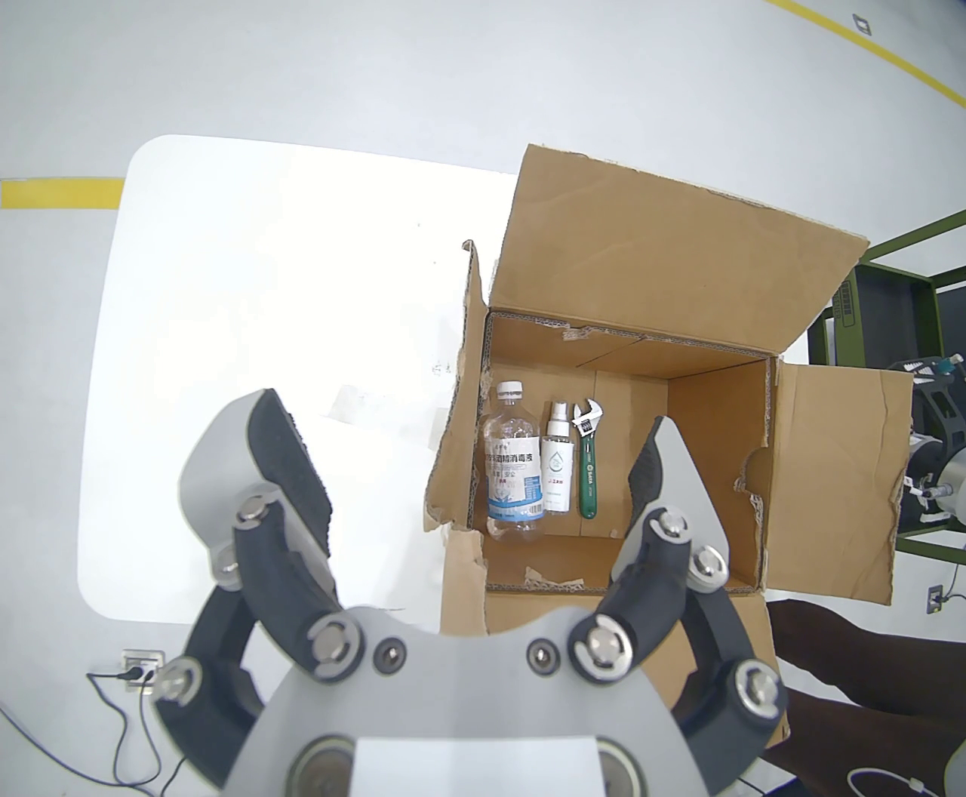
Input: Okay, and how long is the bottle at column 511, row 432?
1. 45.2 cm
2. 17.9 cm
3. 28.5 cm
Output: 2
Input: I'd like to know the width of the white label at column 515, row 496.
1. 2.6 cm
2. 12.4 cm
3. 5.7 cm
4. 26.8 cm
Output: 3
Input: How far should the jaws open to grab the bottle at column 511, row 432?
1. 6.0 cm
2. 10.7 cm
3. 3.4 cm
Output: 1
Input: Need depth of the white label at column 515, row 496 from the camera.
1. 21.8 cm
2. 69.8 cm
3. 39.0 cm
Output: 3
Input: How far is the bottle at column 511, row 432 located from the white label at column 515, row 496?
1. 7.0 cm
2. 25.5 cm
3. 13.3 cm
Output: 1
